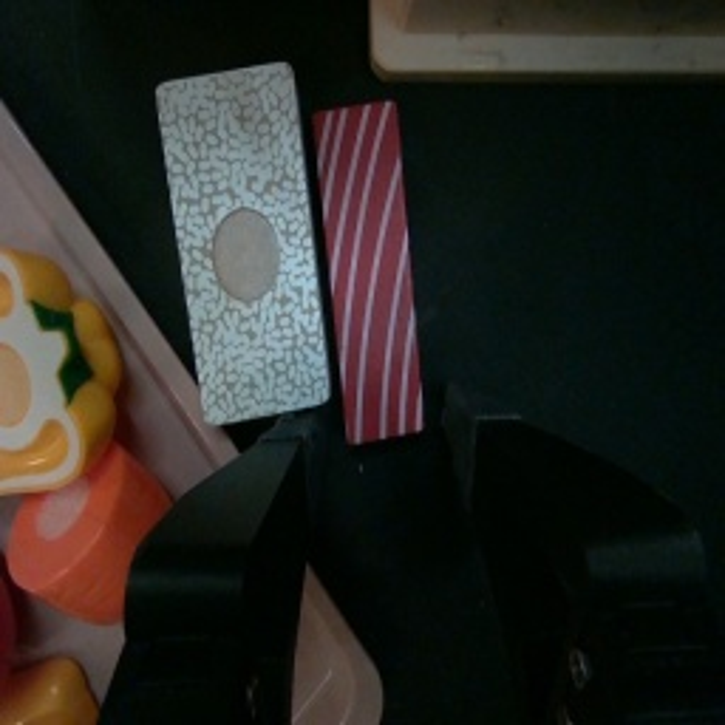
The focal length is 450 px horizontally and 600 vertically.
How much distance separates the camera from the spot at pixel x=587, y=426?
~0.147 m
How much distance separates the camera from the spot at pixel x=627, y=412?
~0.148 m
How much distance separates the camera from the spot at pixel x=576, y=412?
~0.146 m
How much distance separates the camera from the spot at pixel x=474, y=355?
~0.142 m
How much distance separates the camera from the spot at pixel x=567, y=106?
~0.139 m
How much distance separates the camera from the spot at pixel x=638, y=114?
~0.140 m
